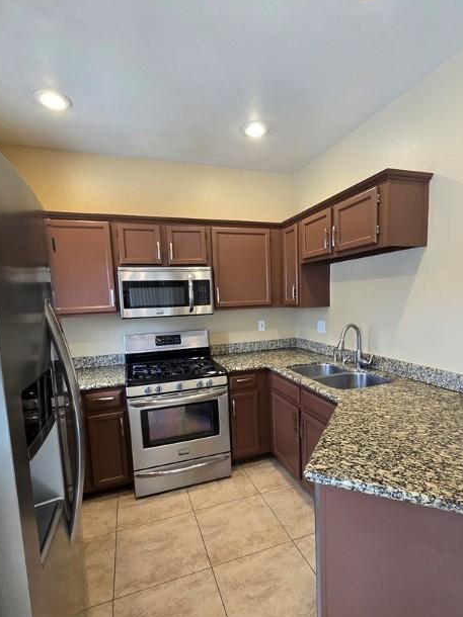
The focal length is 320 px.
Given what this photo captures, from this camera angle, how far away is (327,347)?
9.68 ft

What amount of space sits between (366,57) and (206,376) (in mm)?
2285

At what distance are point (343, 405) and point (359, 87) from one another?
1.95 metres

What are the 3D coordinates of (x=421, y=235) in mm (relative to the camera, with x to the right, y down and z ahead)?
(1164, -440, 1931)

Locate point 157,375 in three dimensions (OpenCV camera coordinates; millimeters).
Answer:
(-597, 559, 2589)

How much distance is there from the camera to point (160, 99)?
2182 millimetres

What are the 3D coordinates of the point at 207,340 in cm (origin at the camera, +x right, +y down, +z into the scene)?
(-23, 32, 307)

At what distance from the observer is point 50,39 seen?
1.67 m

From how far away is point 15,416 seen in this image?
0.67 meters

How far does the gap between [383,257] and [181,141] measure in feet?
6.13

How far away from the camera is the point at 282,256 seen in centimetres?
318

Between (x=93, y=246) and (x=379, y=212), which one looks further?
(x=93, y=246)

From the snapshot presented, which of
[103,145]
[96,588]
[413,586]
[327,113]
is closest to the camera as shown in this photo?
[413,586]

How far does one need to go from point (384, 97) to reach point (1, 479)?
2.74 meters

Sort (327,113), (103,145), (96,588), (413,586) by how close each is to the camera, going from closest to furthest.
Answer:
(413,586), (96,588), (327,113), (103,145)

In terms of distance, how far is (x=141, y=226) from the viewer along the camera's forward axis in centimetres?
277

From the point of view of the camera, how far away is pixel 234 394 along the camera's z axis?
2718 mm

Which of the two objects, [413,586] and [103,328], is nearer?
[413,586]

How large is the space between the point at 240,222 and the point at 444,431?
2.36 m

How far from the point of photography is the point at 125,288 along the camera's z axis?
2.68 metres

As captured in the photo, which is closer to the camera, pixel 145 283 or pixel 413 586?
pixel 413 586

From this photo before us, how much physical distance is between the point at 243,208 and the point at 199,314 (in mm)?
1276

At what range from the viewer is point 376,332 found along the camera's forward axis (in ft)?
7.80
